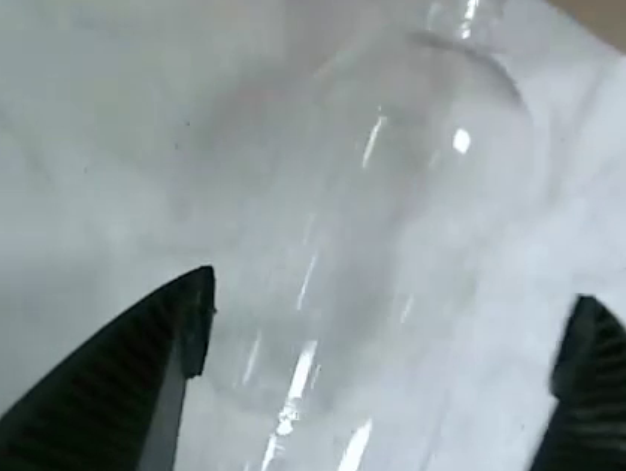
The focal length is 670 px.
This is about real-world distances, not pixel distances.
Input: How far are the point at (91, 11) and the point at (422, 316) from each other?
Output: About 0.103 m.
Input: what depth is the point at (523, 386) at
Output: Depth: 0.166 m.
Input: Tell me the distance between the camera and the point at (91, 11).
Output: Around 0.147 m.
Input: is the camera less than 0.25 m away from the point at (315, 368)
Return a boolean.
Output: True
